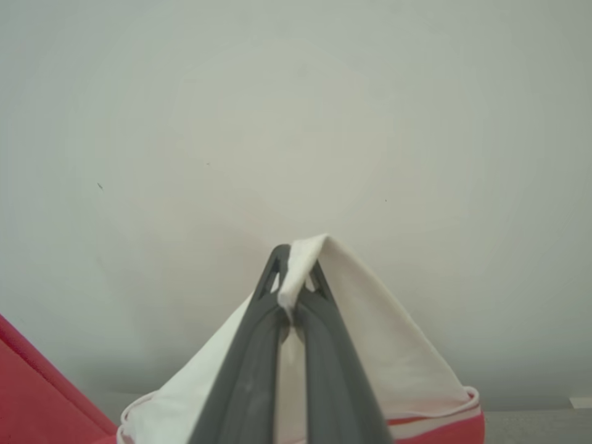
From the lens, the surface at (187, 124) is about 33.6 cm away.
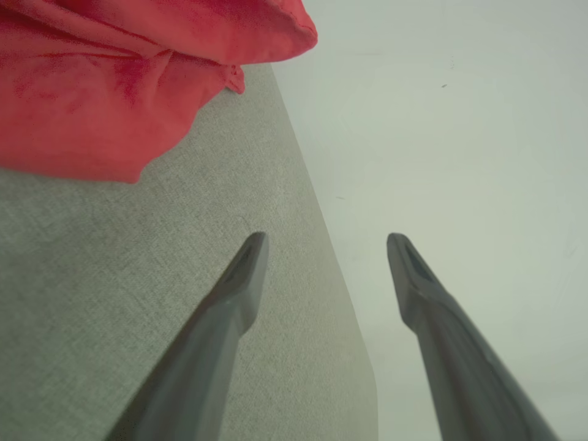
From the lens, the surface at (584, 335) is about 74.5 cm away.
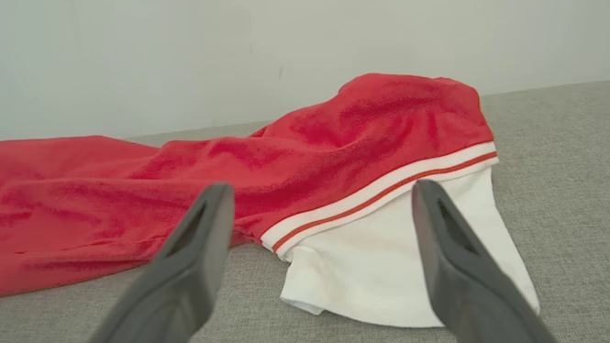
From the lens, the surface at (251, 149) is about 30.6 cm away.
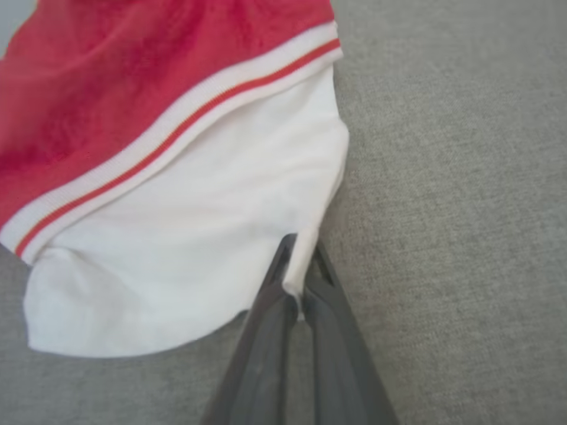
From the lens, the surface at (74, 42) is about 14.2 cm away.
